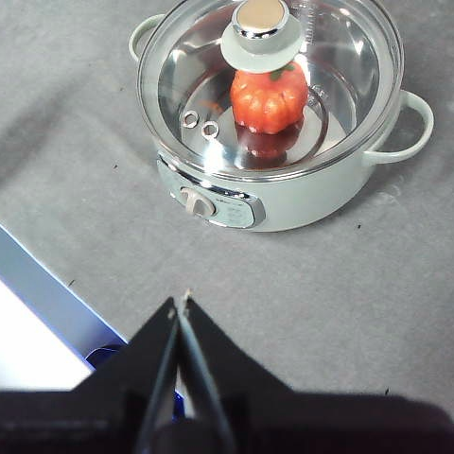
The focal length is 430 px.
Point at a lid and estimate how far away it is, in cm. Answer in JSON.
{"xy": [347, 43], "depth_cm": 43.2}
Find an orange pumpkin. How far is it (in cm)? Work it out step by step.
Location: (270, 99)
Opposite edges: (232, 105), (308, 94)
Span in pixels = √((308 − 232)² + (105 − 94)²) = 77 px
Real span ≈ 7.6 cm
Distance = focal length × real span ÷ span in pixels = 430 × 7.6 ÷ 77 = 42.4 cm
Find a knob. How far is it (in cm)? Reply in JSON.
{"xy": [198, 203], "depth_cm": 40.6}
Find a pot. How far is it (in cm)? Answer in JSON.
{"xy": [235, 179], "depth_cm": 36.3}
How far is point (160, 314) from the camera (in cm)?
11.5
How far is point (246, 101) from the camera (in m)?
0.429
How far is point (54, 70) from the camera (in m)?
0.634
